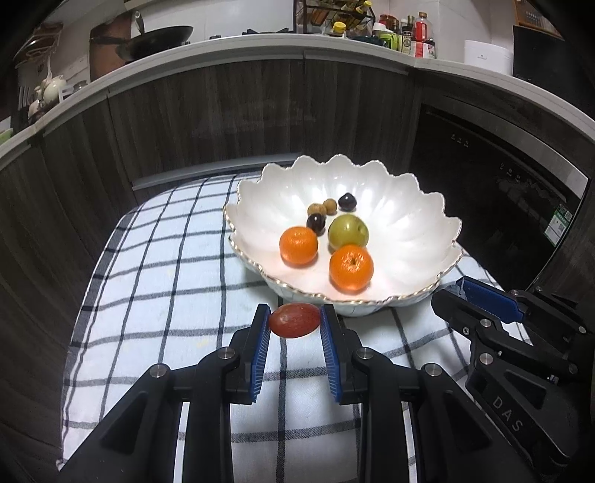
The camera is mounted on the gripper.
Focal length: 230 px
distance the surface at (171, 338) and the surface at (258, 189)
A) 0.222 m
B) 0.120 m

A)

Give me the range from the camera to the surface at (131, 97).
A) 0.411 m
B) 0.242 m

A)

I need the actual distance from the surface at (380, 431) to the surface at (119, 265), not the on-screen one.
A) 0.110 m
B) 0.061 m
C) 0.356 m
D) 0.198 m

C)

